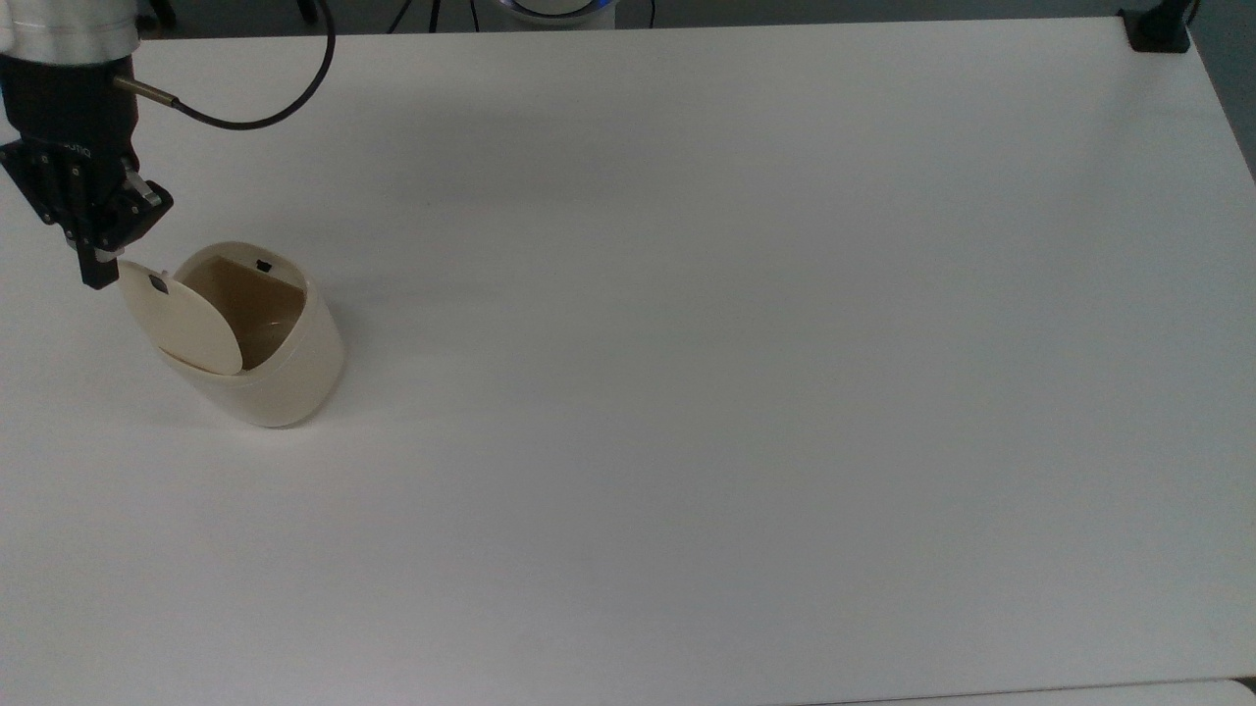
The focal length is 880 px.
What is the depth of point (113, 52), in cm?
53.1
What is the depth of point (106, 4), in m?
0.514
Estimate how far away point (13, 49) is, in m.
0.506
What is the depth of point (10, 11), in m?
0.492
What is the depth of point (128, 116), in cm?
56.9
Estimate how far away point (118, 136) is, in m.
0.568
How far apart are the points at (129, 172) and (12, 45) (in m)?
0.100
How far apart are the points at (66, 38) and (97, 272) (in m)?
0.189
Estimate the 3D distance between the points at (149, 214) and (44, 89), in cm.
9.4
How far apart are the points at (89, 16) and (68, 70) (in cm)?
5.4
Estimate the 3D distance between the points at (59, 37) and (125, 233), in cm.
13.8
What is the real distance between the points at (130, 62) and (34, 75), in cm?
5.7
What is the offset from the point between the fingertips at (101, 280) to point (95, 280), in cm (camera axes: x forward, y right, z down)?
-1.4, 0.4, 0.1
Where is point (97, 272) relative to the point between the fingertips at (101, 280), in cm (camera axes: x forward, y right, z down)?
-1.5, 0.6, -0.5
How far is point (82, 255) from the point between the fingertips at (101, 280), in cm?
2.9
